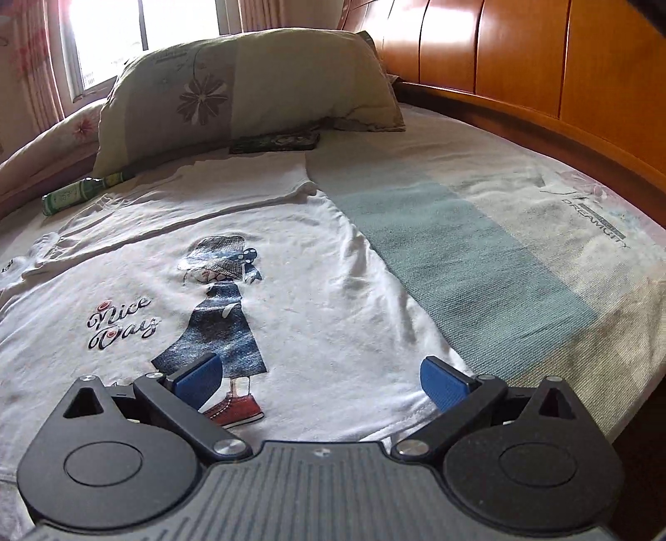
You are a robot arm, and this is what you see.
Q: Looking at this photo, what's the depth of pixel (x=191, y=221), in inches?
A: 12.2 in
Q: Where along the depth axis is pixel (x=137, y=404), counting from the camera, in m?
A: 0.078 m
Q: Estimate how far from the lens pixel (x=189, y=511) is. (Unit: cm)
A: 3.7 cm
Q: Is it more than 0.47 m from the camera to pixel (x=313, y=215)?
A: No
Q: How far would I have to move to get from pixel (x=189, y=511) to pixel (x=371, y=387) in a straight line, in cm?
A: 12.6 cm
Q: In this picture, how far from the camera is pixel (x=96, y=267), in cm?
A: 26.6 cm
